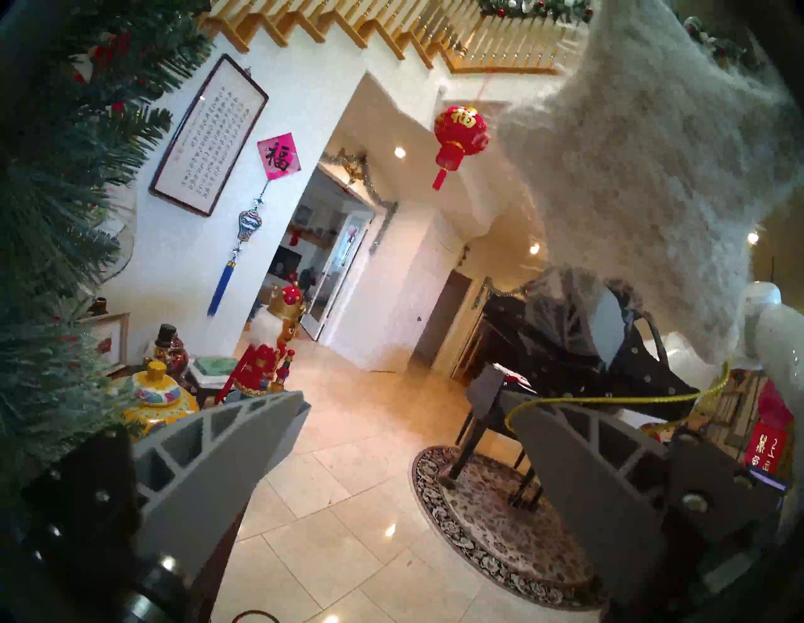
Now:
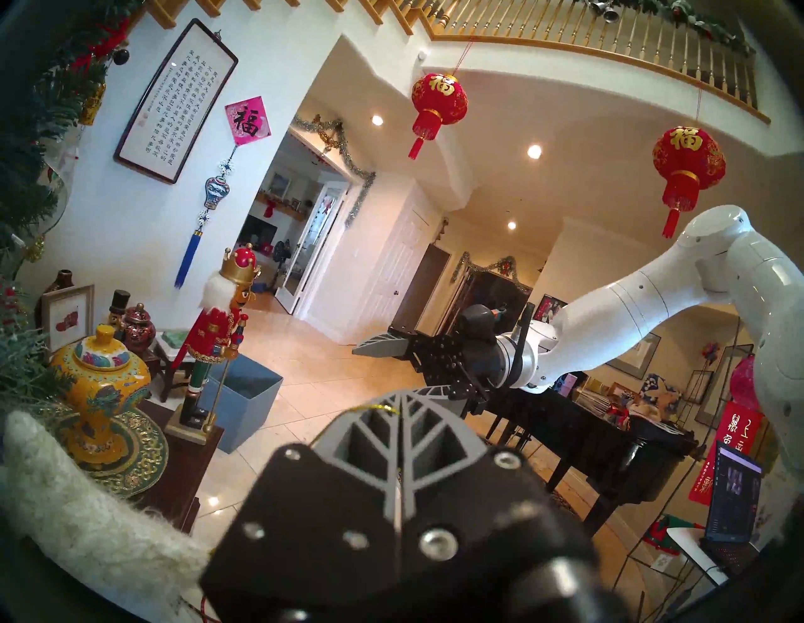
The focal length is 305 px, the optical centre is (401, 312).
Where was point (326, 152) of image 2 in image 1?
[350, 184]
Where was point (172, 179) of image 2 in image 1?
[207, 212]
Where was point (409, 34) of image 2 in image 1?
[429, 68]
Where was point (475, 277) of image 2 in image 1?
[498, 301]
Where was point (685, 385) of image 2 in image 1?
[715, 408]
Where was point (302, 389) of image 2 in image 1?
[329, 416]
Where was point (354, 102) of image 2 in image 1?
[378, 135]
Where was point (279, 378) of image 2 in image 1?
[307, 406]
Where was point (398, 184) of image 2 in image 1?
[421, 213]
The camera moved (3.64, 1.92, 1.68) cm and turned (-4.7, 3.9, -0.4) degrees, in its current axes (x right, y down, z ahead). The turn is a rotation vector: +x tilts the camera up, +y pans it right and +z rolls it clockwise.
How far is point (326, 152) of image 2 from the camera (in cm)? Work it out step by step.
Match in image 1: (350, 184)
Lens distortion: small
Without the rotation = (350, 184) rotated by (4.7, -3.9, 0.4) degrees = (327, 151)
Parallax in x = 327 - 326 = 1 px, too small to triangulate
Depth by eye ≈ 334.1 cm
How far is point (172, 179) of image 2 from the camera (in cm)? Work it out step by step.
Match in image 1: (207, 212)
Lens distortion: too large to triangulate
Depth by eye ≈ 128.5 cm
